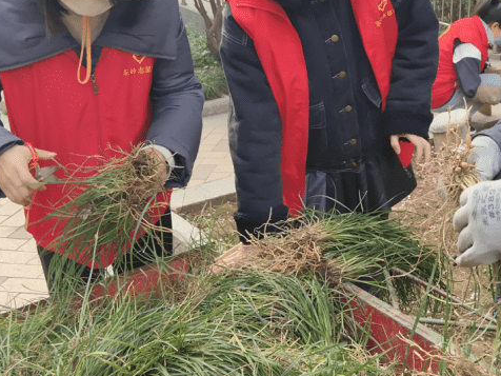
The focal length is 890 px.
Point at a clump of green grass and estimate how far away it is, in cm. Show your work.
Location: (108, 204)
Endpoints: (61, 253), (156, 156)
Apparent span = sqrt((156 - 61)^2 + (253 - 156)^2) = 136 px
True span ≈ 27.8 cm
Depth = focal length * true span / apparent span = 890 * 27.8 / 136 = 181.9 cm
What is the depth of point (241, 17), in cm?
220.2
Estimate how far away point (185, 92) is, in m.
2.20
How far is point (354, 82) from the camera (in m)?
2.33
